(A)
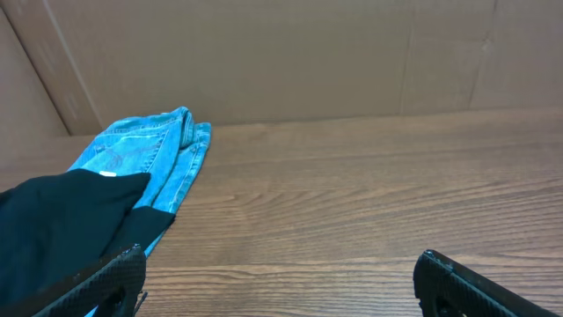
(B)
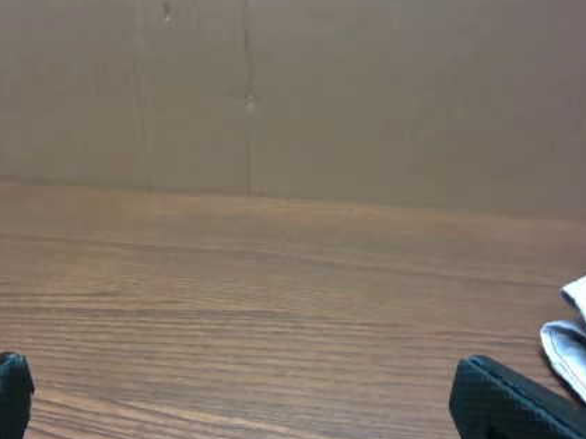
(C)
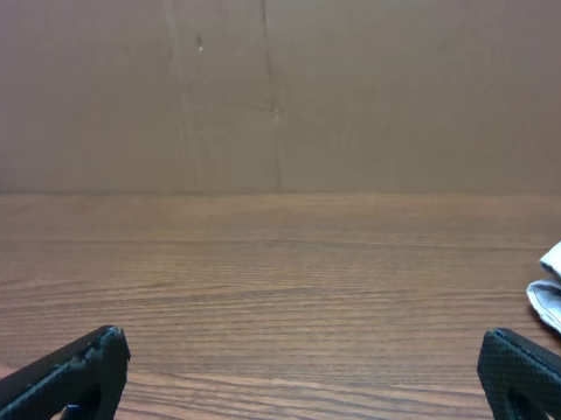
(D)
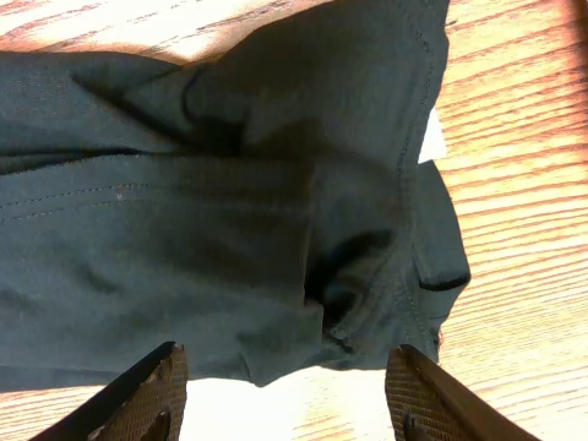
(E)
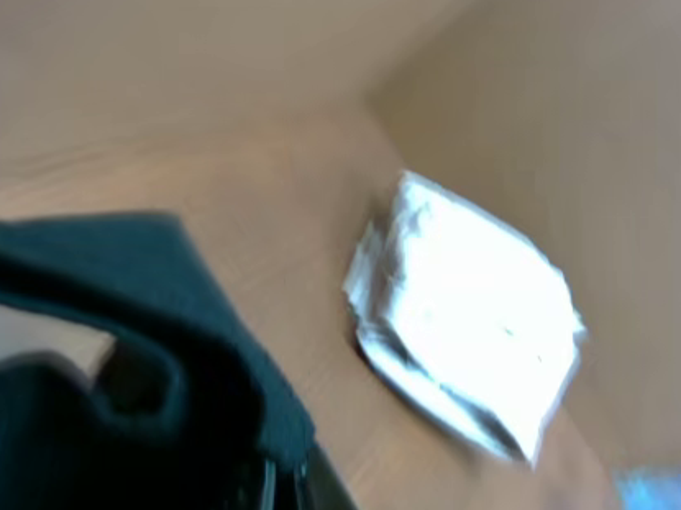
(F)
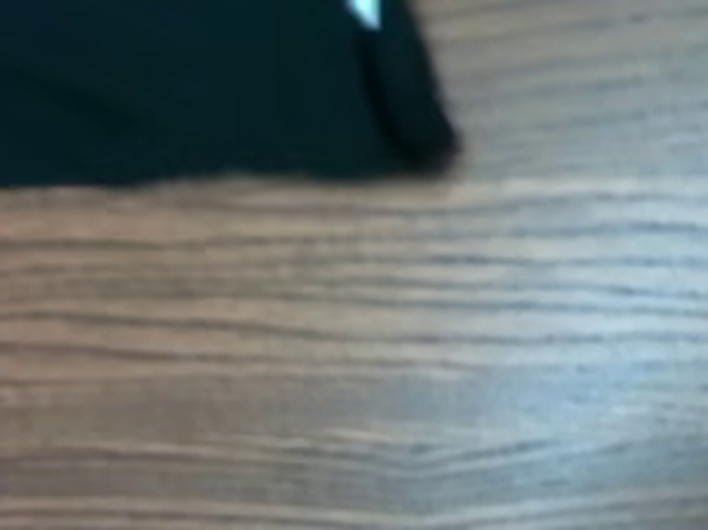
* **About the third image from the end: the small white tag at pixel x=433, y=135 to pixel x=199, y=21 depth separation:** 1.1in.
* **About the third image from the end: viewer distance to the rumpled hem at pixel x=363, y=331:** 8.7in.
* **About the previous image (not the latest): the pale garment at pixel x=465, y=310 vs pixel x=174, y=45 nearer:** Pixel x=174, y=45.
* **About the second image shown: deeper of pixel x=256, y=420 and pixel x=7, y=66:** Pixel x=7, y=66.
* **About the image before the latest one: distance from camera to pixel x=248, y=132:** 24.9in.
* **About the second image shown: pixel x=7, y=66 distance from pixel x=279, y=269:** 18.8in.
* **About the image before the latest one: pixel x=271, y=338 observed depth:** 19.9in.
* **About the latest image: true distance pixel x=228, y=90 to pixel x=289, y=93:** 0.7in.
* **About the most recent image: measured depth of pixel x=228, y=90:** 12.1in.
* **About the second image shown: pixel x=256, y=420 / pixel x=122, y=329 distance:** 5.8in.
